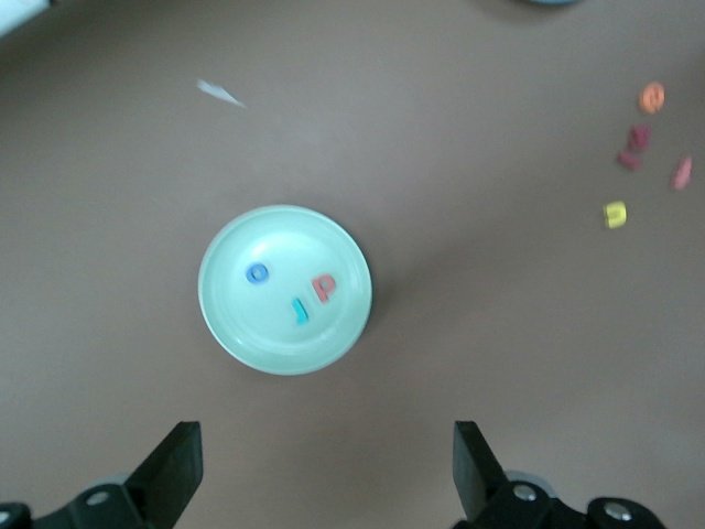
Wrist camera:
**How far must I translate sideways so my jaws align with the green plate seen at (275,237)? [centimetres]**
left by 8.4 cm

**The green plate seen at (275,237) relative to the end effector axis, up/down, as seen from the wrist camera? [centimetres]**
up by 7.0 cm

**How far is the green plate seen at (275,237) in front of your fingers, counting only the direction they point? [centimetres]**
34.3 cm

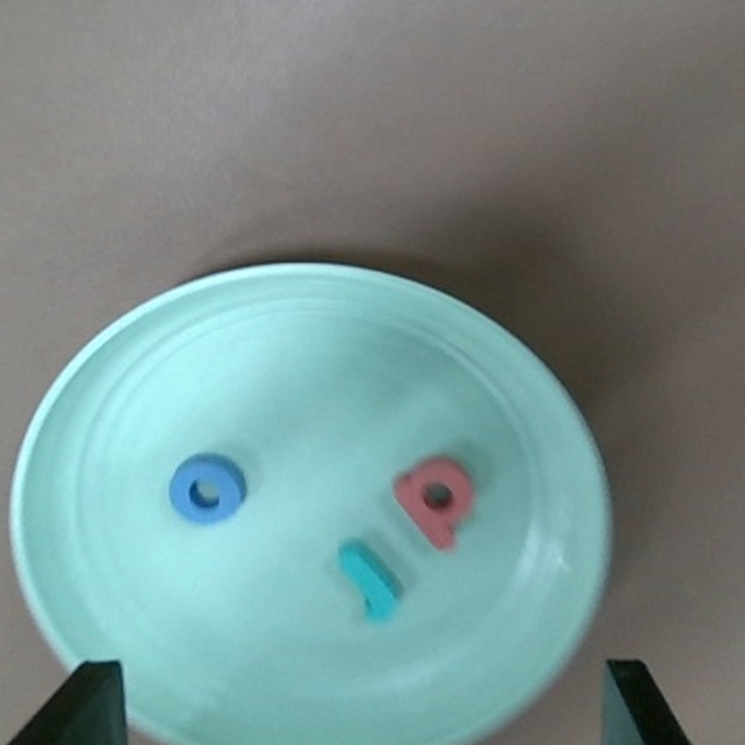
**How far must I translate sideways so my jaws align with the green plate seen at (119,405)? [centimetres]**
left by 8.8 cm

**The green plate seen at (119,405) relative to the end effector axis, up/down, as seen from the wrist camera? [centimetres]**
up by 4.2 cm

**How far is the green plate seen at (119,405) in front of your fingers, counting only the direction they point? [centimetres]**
10.7 cm

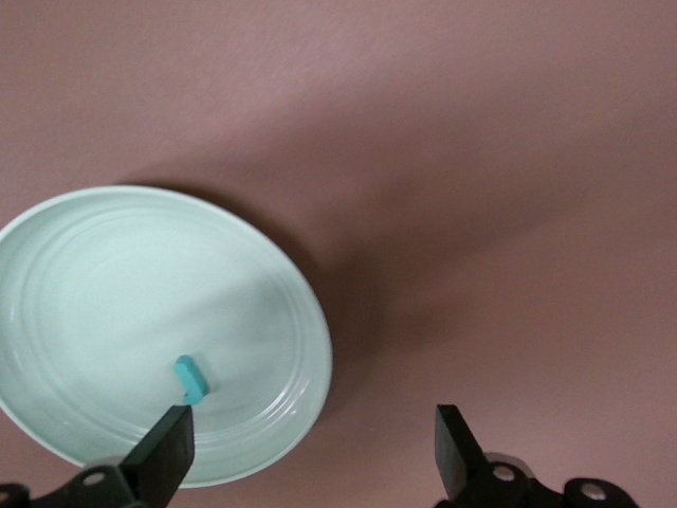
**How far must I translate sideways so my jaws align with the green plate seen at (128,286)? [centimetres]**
left by 11.1 cm

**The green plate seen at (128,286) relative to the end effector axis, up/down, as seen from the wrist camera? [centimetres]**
up by 4.0 cm

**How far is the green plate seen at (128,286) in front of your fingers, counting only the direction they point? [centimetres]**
7.2 cm

